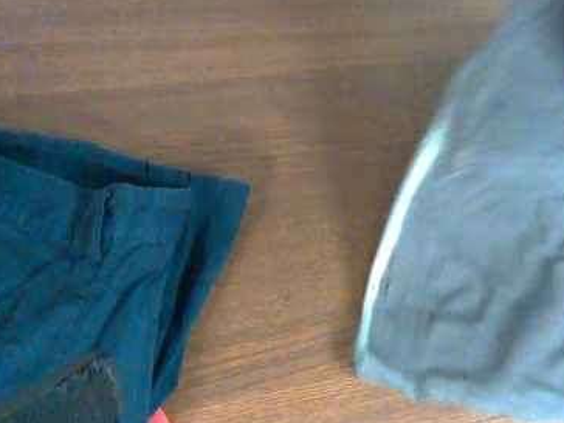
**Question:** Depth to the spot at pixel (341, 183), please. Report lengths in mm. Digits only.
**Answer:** 442

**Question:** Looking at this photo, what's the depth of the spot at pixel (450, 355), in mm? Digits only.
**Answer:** 380

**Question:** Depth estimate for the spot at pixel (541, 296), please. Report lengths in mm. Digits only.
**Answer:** 386

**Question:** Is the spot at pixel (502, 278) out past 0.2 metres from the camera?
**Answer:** yes

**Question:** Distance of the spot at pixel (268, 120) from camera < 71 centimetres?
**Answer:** yes

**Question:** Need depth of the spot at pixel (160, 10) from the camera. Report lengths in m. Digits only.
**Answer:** 0.506

